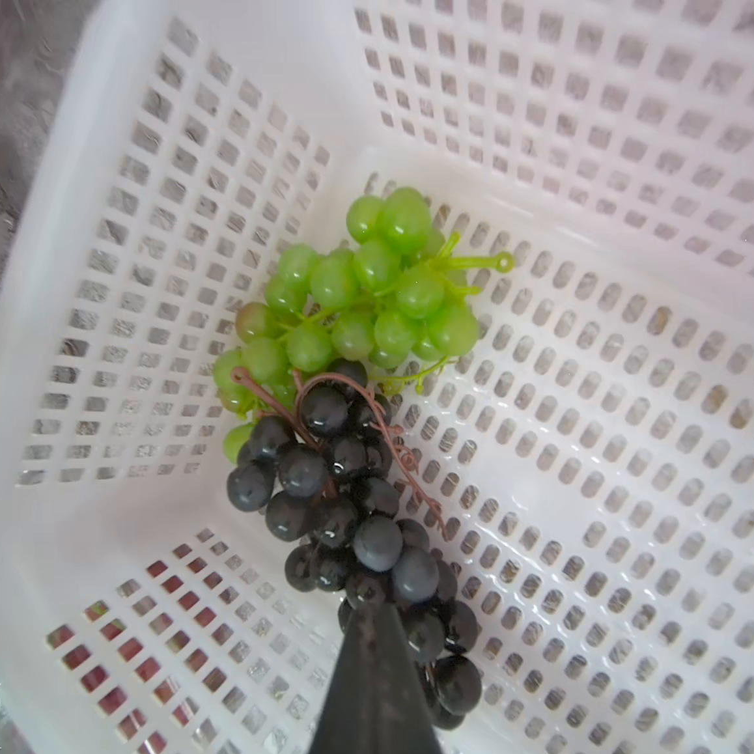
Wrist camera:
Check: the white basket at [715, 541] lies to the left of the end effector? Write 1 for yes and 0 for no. 0
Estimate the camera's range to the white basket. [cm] About 16.2 cm.
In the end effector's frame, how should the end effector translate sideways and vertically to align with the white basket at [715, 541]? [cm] 12.8 cm to the right, 3.3 cm down.
